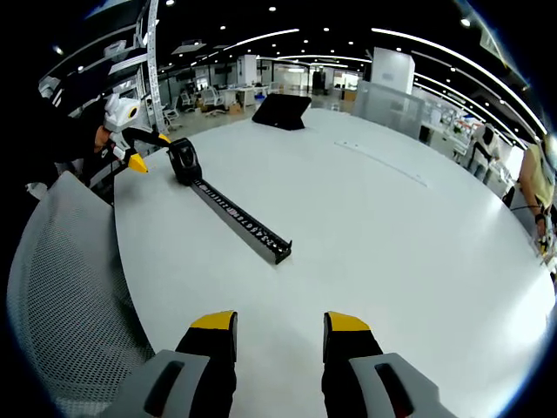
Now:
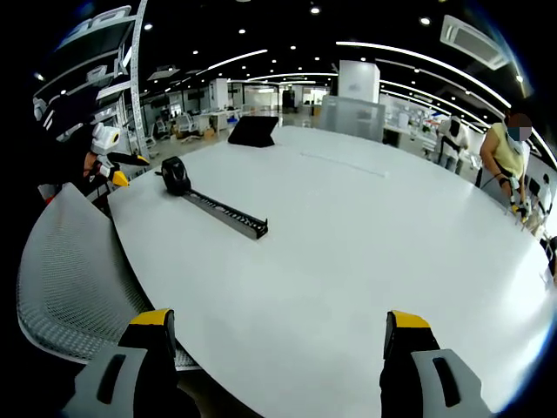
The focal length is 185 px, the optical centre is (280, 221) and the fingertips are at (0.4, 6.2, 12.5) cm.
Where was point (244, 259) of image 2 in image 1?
[258, 293]
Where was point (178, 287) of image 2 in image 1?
[178, 316]
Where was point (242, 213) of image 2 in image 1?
[260, 224]
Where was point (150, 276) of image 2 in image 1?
[146, 295]
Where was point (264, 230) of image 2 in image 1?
[286, 254]
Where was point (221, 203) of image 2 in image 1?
[235, 204]
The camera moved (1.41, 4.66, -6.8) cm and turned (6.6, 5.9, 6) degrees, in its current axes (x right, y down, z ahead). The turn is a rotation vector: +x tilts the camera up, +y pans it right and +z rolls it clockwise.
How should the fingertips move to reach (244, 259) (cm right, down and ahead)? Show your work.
In image 1: (258, 293)
Lens distortion: small
Corrected for the turn = (258, 293) rotated by (-6.6, -5.9, -6) degrees = (246, 323)
Disparity in y = 323 - 259 = 64 px
Pixels from centre = 323 - 221 = 102 px
Depth = (focal length · move down - pixels from centre · move ahead) / disparity = (185 · 4.66 - 102 · (-6.8)) / 64 = (862.1 - (-693.6)) / 64 = 1555.7 / 64 = 24.3 cm
Right of the camera ≈ -4.8 cm
Down from the camera ≈ 5.2 cm
Offset = (right, down, depth) - fingertips = (-4.8, 5.2, 24.3) - (0.4, 6.2, 12.5) = (-5.2, -1.0, 11.8) cm
Between the fingers? no
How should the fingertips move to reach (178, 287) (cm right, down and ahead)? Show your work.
In image 1: (178, 316)
Lens distortion: too large to triangulate
Depth by eye ≈ 19.5 cm
Right of the camera ≈ -12.6 cm
Down from the camera ≈ 8.2 cm
Offset = (right, down, depth) - fingertips = (-12.6, 8.2, 19.5) - (0.4, 6.2, 12.5) = (-13.0, 2.0, 7.0) cm
Between the fingers? no
